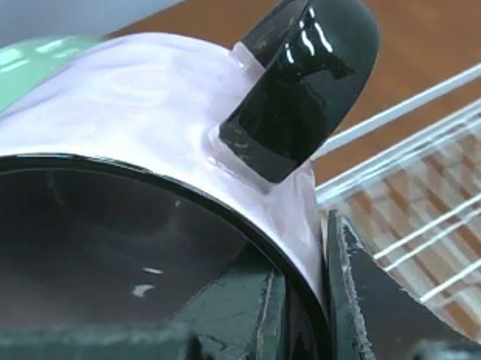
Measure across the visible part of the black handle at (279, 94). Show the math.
Physical size: about 3.3 cm
Edges: (233, 149), (359, 1)
Apparent size = sqrt((359 - 233)^2 + (149 - 1)^2) = 194 px
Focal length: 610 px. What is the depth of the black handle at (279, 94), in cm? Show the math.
Depth = focal length * physical size / apparent size = 610 * 3.3 / 194 = 10.4 cm
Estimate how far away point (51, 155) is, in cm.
9.3
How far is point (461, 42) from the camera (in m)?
0.71
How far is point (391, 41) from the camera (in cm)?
70.9
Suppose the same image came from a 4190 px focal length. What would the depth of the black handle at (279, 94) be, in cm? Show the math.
Depth = focal length * physical size / apparent size = 4190 * 3.3 / 194 = 71.3 cm
